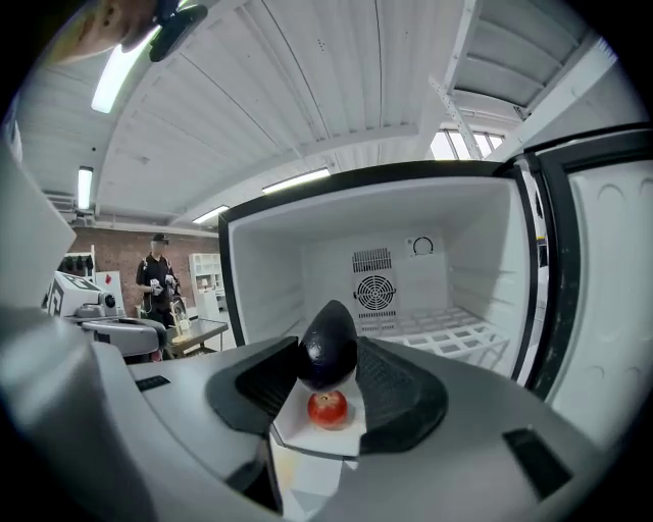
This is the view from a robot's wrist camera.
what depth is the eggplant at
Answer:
Approx. 3.8 in.
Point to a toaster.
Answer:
I can't spot any toaster.
